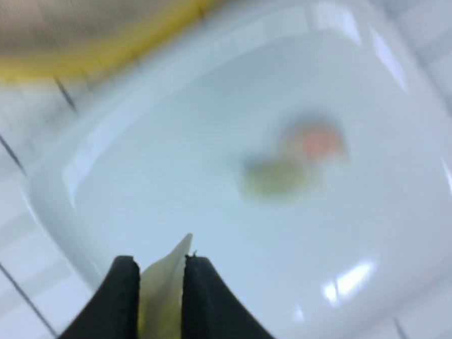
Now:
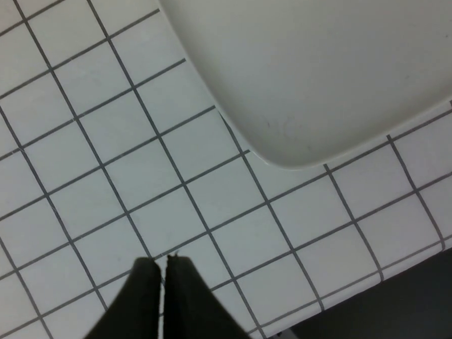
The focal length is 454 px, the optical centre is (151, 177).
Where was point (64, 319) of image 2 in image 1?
out of view
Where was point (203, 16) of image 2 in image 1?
hidden
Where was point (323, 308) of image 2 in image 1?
out of view
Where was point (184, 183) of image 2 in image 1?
out of view
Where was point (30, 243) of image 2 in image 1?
out of view
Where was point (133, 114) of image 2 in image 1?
out of view
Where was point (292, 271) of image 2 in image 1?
out of view
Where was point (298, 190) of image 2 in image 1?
out of view
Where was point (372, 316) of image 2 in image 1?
out of view
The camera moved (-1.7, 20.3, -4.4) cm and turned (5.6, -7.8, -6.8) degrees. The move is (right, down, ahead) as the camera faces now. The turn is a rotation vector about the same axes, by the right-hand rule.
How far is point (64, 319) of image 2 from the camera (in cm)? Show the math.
In image 1: out of view, so can't triangulate
Depth by eye ≈ 34.1 cm
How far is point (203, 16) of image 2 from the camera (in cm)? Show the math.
In image 1: hidden, so can't triangulate
Depth by eye ≈ 31.7 cm
